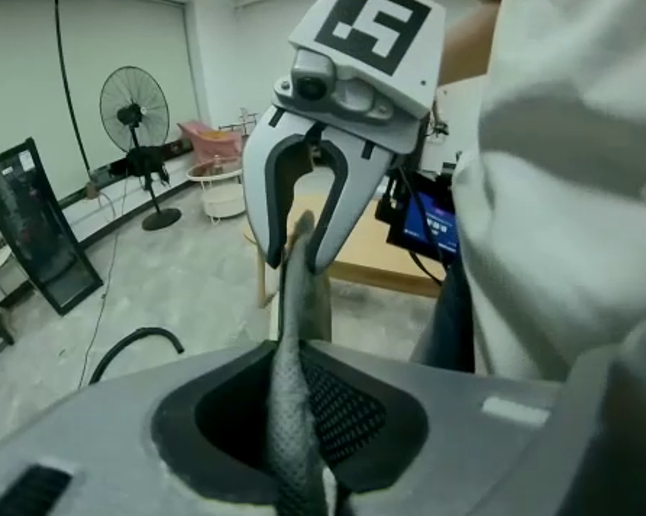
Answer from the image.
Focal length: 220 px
From where the camera sits, does the surface at [181, 242] lie nearer than the surface at [381, 152]? no
From where the camera sits, does the surface at [273, 155] lie nearer than the surface at [149, 186]? yes
From where the camera sits, does the surface at [99, 339] lie nearer than the surface at [128, 252]? yes
How far off is the surface at [265, 145] from whoever took this picture? Give it in meters. Leave out the unit. 0.135
